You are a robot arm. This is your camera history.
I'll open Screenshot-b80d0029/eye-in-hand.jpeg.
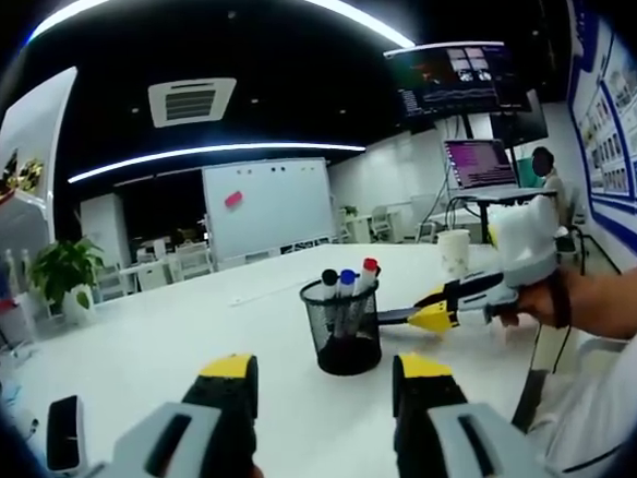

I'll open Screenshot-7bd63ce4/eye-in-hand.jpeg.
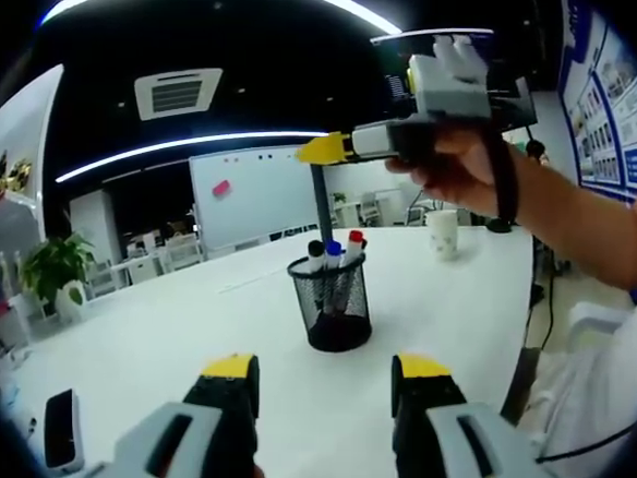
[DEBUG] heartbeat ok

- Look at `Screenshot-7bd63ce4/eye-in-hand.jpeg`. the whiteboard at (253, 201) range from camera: 1.42 meters.
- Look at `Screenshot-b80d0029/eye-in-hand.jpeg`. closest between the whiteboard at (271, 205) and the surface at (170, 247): The whiteboard at (271, 205).
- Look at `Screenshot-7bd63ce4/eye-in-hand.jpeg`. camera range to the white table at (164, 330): 0.35 meters.
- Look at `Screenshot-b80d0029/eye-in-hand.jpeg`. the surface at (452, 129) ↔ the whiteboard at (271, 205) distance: 4.40 meters.
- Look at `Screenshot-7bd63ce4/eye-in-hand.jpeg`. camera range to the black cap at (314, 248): 0.21 meters.
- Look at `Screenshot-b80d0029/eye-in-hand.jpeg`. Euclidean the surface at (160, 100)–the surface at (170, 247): 4.20 meters.
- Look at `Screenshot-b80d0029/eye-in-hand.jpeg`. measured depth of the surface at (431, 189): 4.55 meters.
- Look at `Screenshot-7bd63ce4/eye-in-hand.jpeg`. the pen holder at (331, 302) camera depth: 0.23 meters.
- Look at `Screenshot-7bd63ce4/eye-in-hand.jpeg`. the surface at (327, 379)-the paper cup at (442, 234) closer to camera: The surface at (327, 379).
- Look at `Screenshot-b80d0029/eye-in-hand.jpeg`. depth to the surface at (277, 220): 1.49 meters.
